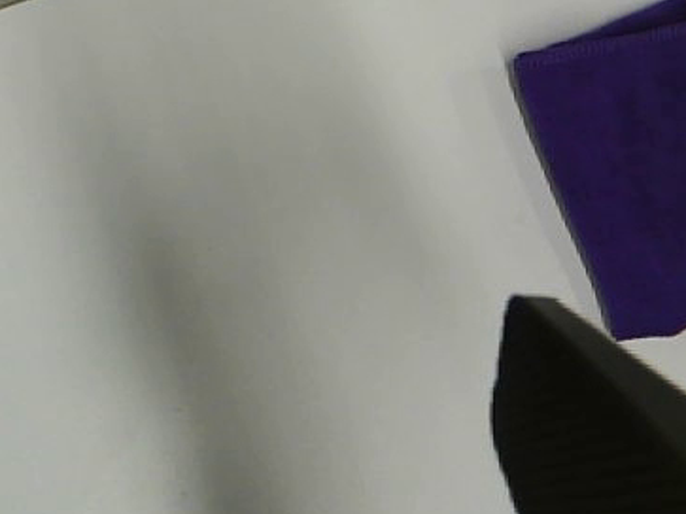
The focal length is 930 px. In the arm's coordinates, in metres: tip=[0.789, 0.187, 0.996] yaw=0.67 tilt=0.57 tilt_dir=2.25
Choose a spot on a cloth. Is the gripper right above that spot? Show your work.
Cloth: at (685, 119)
Where the gripper would land: (225, 331)
Error right in the picture ≈ 0.195 m
Error up in the picture ≈ 0.090 m
Picture right, in the arm's axes = (cos(yaw), sin(yaw)) = (cos(0.67), sin(0.67)) = (0.784, 0.621)
Picture up, in the arm's axes = (-sin(yaw), cos(yaw)) = (-0.621, 0.784)
Move = error right * picture right + error up * picture up = 0.195 * (0.784, 0.621) + 0.090 * (-0.621, 0.784) = (0.097, 0.192) m
New position = tip + move = (0.789, 0.187) + (0.097, 0.192) = (0.886, 0.379) m
Distance to move = sqrt(0.097^2 + 0.192^2) = 0.215 m
Lined up (within 0.02 m)? 0.215 >= 0.02, so no
